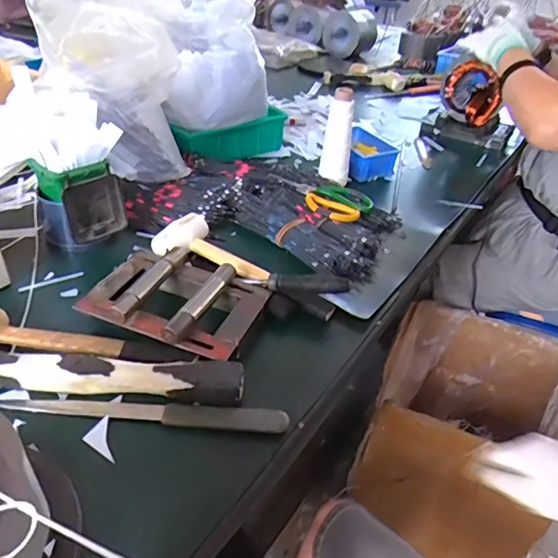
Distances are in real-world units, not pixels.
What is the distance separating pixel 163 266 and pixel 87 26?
0.494m

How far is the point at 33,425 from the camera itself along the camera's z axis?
0.477 meters

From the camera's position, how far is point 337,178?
0.917 meters

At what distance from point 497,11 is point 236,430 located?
1.255m

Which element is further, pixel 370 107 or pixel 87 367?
pixel 370 107

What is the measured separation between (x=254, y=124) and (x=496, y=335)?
70.4cm

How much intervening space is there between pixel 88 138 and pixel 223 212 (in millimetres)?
228

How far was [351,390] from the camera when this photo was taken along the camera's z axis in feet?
4.941

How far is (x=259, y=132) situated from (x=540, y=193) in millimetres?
641

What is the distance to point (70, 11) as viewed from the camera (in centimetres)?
92.9

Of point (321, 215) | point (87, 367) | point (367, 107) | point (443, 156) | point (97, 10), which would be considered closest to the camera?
point (87, 367)

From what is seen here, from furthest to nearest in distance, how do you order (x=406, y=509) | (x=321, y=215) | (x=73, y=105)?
(x=406, y=509) → (x=321, y=215) → (x=73, y=105)

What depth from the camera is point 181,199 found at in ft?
2.597

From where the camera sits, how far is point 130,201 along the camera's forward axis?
30.91 inches

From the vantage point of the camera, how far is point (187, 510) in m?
0.446

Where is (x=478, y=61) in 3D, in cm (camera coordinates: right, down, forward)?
(43.6, -47.7, 109.2)

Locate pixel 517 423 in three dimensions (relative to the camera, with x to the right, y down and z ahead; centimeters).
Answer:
(61.2, 36.9, 127.8)

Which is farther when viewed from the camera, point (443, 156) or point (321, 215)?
point (443, 156)

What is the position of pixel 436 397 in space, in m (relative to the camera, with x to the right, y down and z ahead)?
(0.390, 0.291, 1.231)

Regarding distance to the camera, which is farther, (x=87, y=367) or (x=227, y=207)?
(x=227, y=207)

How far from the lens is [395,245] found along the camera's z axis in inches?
29.73

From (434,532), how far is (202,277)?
793mm

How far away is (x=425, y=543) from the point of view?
3.512ft
